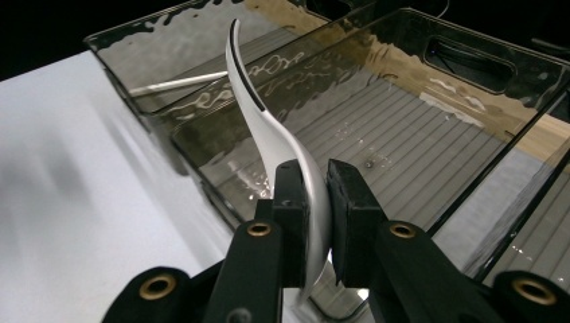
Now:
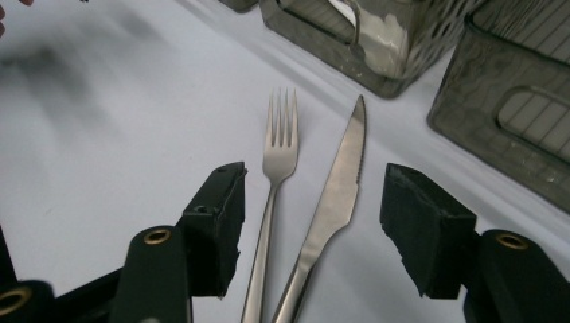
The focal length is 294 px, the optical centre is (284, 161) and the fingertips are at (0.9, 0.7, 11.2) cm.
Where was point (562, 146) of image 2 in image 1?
out of view
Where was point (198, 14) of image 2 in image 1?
[138, 170]
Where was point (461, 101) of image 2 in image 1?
out of view
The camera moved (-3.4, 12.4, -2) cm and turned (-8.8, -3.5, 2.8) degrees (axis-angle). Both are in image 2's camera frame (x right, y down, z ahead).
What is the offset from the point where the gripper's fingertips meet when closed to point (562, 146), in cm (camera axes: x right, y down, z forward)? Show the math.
Match in image 1: out of view, so can't triangulate
Estimated depth: about 17.5 cm
Right of the camera: about 16.7 cm
Down from the camera: about -0.9 cm
From the fingertips = (right, down, depth) - fingertips = (16.7, -0.9, 17.5) - (0.9, 0.7, 11.2) = (15.8, -1.6, 6.3) cm
Between the fingers? no
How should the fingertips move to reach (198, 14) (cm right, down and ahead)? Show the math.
Match in image 1: (138, 170)
Lens distortion: small
With the camera's turn undone = (138, 170) rotated by (8.8, 3.5, -2.8) degrees = (159, 132)
Shift in y = 132 - 14 = 118 px
Pixels from centre = 132 - 161 = -29 px
Depth = (focal length * move down - pixels from centre * move ahead) / shift = (294 * 12.4 - (-29) * (-2)) / 118 = (3645.6 - 58) / 118 = 3587.6 / 118 = 30.4 cm
Right of the camera: about -9.0 cm
Down from the camera: about -15.4 cm
From the fingertips = (right, down, depth) - fingertips = (-9.0, -15.4, 30.4) - (0.9, 0.7, 11.2) = (-9.9, -16.1, 19.2) cm
Between the fingers? no
